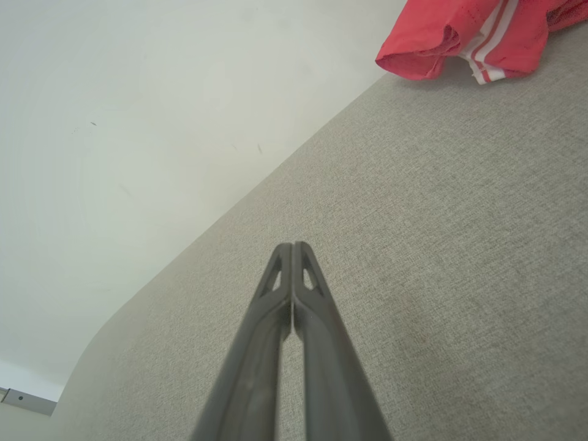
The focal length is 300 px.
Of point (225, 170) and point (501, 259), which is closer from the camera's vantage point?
point (501, 259)

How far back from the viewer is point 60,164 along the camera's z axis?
0.602 meters

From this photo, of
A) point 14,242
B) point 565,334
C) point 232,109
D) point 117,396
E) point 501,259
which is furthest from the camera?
point 14,242

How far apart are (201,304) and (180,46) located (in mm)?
444

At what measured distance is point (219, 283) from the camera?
1.020ft

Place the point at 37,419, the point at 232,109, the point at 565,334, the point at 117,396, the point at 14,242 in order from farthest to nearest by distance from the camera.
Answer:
the point at 37,419 → the point at 14,242 → the point at 232,109 → the point at 117,396 → the point at 565,334

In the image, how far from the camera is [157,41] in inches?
20.33

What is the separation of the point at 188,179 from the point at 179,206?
69 millimetres

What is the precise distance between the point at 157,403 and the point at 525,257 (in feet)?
0.945

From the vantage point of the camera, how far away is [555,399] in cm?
10.2

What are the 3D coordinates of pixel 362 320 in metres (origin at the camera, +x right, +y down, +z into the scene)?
(0.040, 0.059, 0.173)

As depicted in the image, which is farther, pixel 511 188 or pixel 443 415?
pixel 511 188

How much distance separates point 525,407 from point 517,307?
40 millimetres

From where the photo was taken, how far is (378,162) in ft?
0.857

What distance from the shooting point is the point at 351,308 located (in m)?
0.184

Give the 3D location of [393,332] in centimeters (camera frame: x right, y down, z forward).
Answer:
(5.3, 6.0, 15.7)

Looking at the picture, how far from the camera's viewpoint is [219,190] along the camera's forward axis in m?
0.663

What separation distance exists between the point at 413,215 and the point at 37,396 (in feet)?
4.637

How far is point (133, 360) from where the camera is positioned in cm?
32.4

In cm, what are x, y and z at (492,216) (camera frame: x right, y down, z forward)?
(10.7, -0.2, 16.0)

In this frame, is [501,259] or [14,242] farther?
[14,242]

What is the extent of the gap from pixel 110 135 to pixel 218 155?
19.8 centimetres

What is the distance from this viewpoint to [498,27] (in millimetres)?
203
